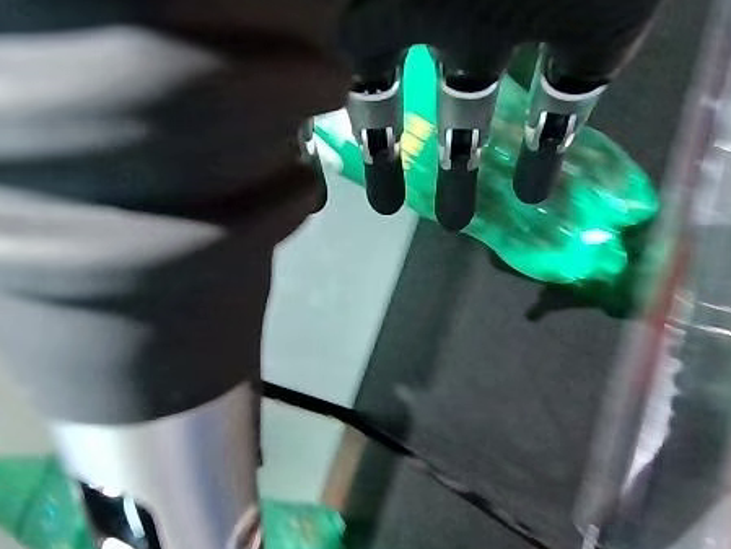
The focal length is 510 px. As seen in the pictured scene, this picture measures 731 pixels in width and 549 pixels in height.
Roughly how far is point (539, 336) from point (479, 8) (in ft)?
0.81

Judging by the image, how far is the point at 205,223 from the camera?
5.4 cm

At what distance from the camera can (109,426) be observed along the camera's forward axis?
0.06 meters

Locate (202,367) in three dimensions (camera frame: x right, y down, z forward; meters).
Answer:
(-0.020, 0.011, 0.063)

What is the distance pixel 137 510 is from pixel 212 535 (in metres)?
0.01

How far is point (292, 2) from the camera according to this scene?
0.05 metres

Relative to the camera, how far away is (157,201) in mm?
51

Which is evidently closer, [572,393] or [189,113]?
[189,113]

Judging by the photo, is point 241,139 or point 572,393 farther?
point 572,393

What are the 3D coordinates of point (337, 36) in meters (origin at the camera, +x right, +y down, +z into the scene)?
(-0.003, -0.026, 0.061)

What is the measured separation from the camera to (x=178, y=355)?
0.197 ft

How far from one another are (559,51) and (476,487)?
24.7cm

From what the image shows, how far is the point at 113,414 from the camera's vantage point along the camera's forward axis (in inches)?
2.42

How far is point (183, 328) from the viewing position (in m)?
0.06

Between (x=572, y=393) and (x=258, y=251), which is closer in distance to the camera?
(x=258, y=251)

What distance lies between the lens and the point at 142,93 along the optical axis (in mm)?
44
